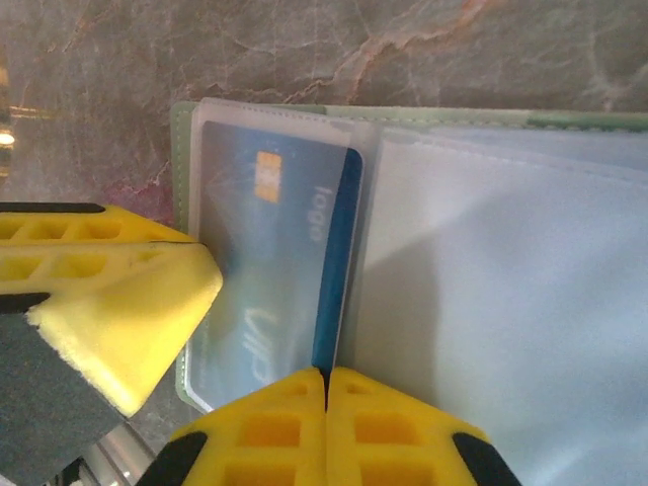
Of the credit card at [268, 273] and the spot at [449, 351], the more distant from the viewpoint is the credit card at [268, 273].
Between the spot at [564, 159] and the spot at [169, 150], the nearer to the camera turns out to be the spot at [564, 159].
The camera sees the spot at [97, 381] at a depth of 3 inches.
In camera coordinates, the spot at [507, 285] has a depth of 3 inches.
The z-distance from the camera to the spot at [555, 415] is 3 inches.
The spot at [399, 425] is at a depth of 3 inches.
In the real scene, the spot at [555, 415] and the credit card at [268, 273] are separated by 3 inches, point to point.
